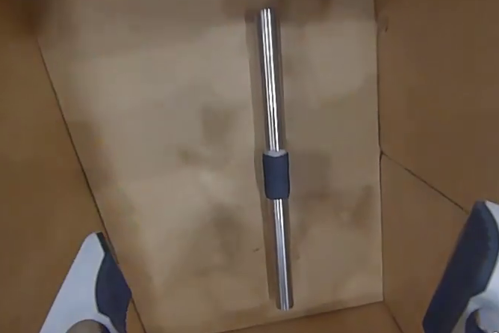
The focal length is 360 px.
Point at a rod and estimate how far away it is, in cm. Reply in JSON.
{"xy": [269, 48], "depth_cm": 23.0}
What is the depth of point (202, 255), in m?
0.294
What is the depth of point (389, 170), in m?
0.268
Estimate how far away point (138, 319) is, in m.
0.304
